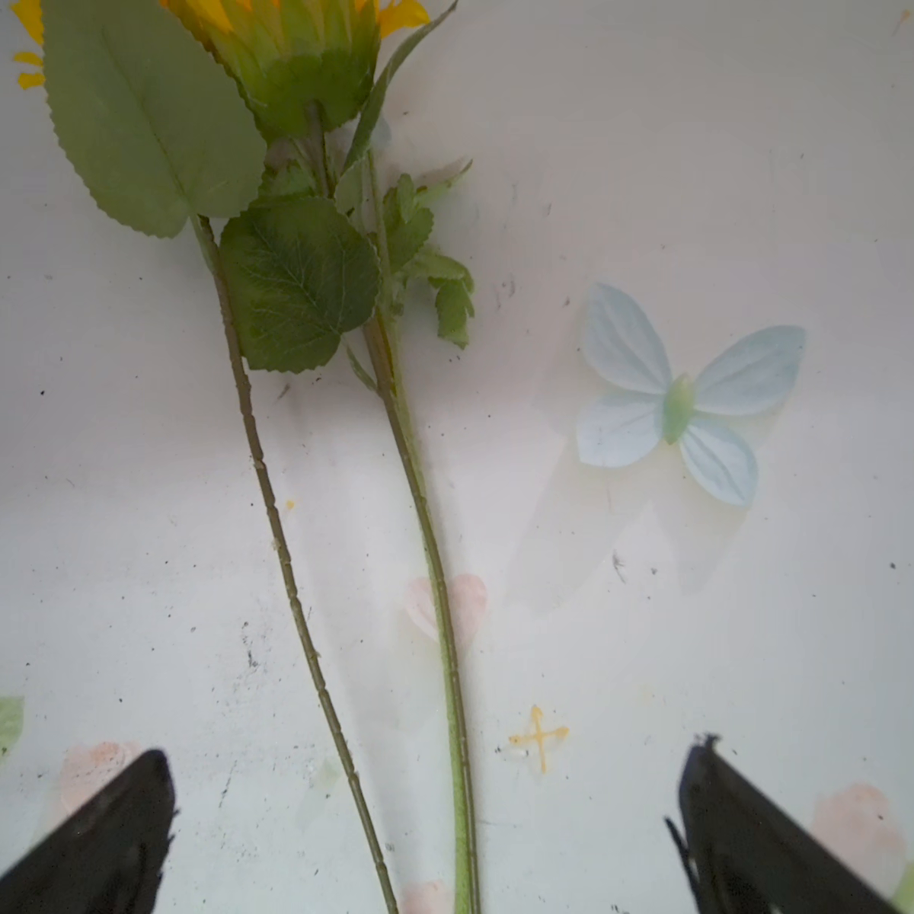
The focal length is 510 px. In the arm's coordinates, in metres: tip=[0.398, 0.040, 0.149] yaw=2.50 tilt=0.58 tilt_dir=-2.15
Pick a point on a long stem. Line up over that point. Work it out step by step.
Long stem: pixel (201, 223)
Where the gripper would land: (437, 634)
Gap right in the picture ≈ -0.096 m
Gap up in the picture ≈ 0.158 m
Picture right, in the arm's axes = (cos(yaw), sin(yaw)) = (cos(2.50), sin(2.50)) = (-0.801, 0.598)
Picture up, in the arm's axes = (-sin(yaw), cos(yaw)) = (-0.598, -0.801)
Move = gap right × picture right + gap up × picture up = -0.096 × (-0.801, 0.598) + 0.158 × (-0.598, -0.801) = (-0.018, -0.184) m
Target = tip + move = (0.398, 0.040) + (-0.018, -0.184) = (0.380, -0.144) m
Length of the move = √((-0.018)² + (-0.184)²) = 0.185 m
Lined up before moving (within 0.02 m)? 0.185 ≥ 0.02, so no
